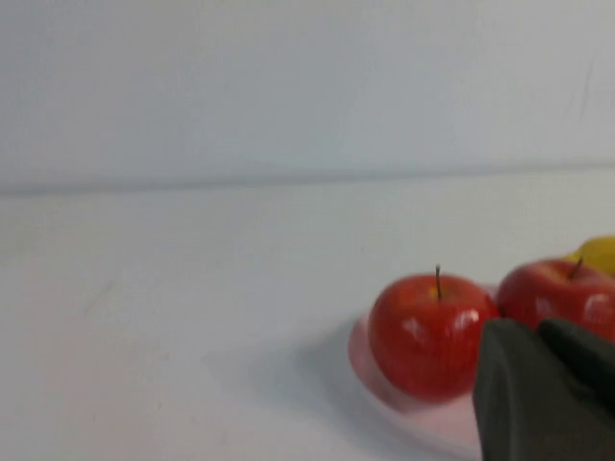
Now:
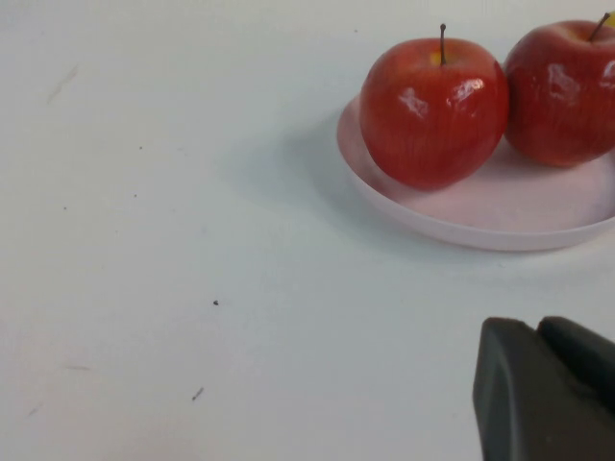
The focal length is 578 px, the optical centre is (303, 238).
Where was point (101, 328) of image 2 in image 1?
out of view
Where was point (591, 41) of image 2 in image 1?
[571, 280]
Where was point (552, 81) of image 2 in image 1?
[539, 313]
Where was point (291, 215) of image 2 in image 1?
[305, 427]
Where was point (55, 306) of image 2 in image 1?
out of view
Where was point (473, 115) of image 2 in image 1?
[470, 343]
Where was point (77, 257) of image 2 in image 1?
out of view
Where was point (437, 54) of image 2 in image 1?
[435, 290]
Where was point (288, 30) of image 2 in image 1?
[305, 242]
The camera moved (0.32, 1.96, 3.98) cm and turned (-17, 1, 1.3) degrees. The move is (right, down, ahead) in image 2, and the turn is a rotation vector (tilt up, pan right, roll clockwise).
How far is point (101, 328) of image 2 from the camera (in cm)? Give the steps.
Match in image 1: out of view, so can't triangulate
Depth ≈ 28.0 cm
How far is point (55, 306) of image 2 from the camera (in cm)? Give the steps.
Match in image 1: out of view, so can't triangulate
Depth ≈ 29.3 cm
